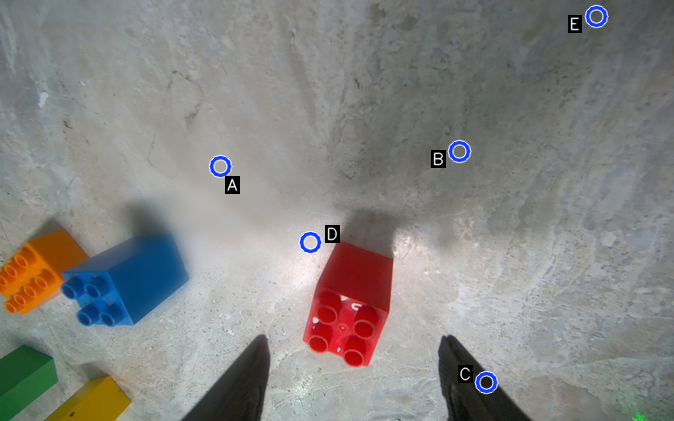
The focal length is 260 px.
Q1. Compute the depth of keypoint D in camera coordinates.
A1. 14.6 centimeters

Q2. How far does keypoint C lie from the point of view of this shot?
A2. 7.1 centimeters

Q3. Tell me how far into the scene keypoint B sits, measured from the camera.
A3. 11.2 centimeters

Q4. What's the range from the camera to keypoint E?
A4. 8.6 centimeters

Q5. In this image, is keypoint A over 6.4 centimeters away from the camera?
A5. yes

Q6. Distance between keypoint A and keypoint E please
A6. 17.2 centimeters

